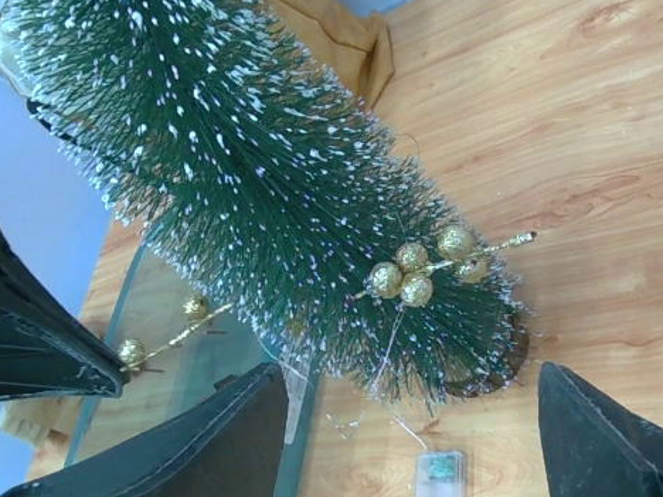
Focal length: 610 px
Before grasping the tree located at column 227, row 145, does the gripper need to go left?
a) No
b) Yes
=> b
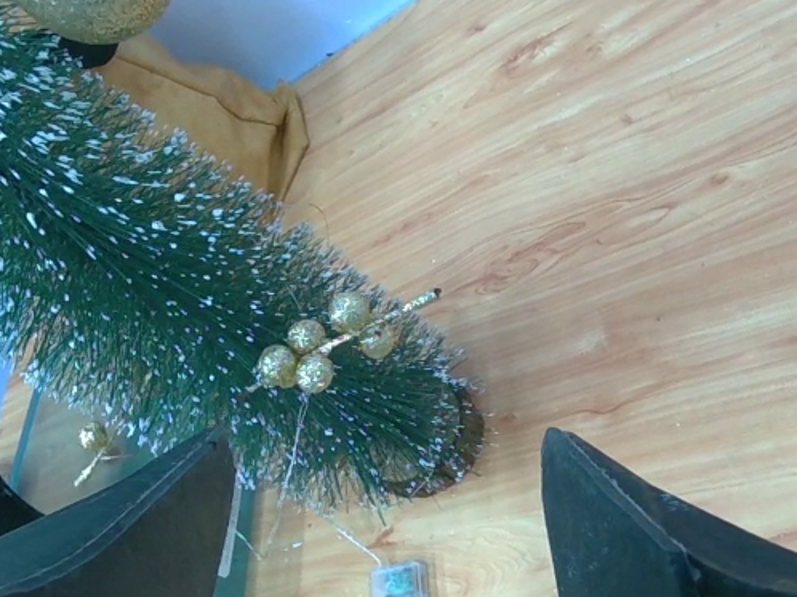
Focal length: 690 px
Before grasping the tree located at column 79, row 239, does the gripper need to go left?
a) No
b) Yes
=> b
